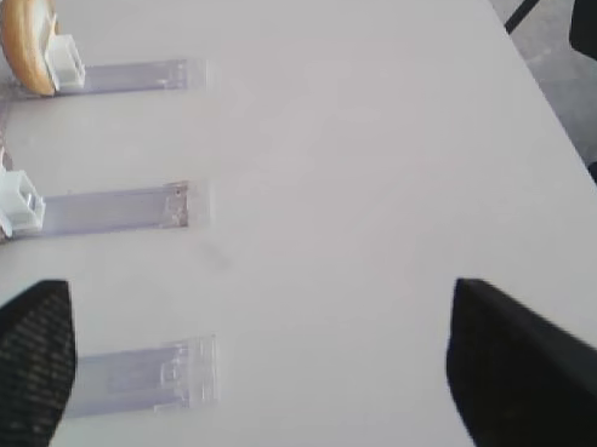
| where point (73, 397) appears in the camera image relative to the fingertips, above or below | below |
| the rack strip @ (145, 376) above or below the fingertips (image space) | below |
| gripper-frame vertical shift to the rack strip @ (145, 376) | 15.4 centimetres down |
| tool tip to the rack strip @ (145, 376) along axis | 17.4 centimetres |
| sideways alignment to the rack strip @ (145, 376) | 6.6 centimetres to the left |
